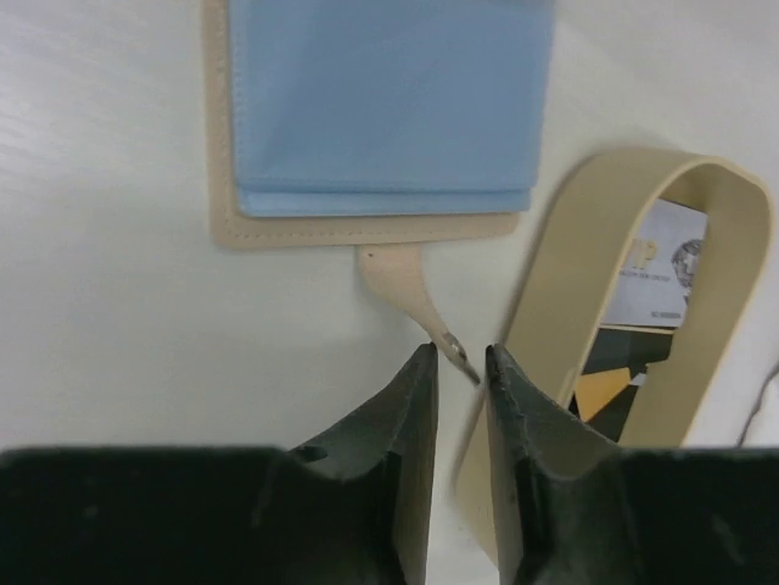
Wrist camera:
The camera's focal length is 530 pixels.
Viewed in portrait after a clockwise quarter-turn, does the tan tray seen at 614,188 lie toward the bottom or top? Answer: Bottom.
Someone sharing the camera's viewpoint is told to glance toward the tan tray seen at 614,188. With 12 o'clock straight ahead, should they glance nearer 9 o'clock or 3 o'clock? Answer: 3 o'clock.
